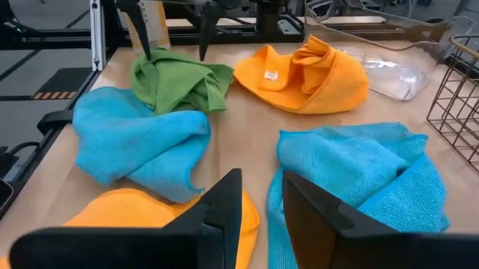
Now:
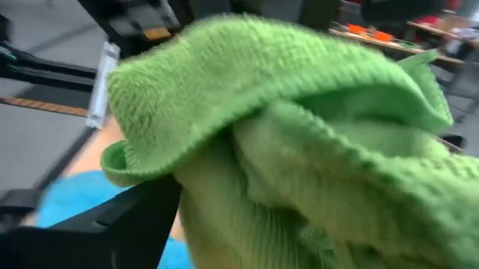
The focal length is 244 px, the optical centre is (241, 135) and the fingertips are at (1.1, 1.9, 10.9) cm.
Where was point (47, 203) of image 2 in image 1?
[77, 109]
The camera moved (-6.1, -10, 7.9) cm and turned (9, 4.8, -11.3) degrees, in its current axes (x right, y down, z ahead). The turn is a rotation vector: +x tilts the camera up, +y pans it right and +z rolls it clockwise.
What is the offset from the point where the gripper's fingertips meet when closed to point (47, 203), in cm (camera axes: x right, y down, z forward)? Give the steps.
Match in image 1: (77, 109)
Lens distortion: small
With the camera's turn undone = (77, 109) rotated by (-9, -4.8, 11.3) degrees = (54, 112)
Shift in y = 112 - 203 = -91 px
Pixels from centre = 112 - 135 = -23 px
Depth = (focal length × move down - pixels from centre × move ahead) / shift = (244 × (-10) - (-23) × 7.9) / (-91) = (-2440 - (-181.7)) / (-91) = -2258.3 / (-91) = 24.8 cm
Right of the camera ≈ -20.0 cm
Down from the camera ≈ 7.0 cm
From the fingertips = (right, down, depth) - fingertips = (-20.0, 7.0, 24.8) - (1.1, 1.9, 10.9) = (-21.1, 5.1, 13.9) cm
Is that point where the fingertips would close? no
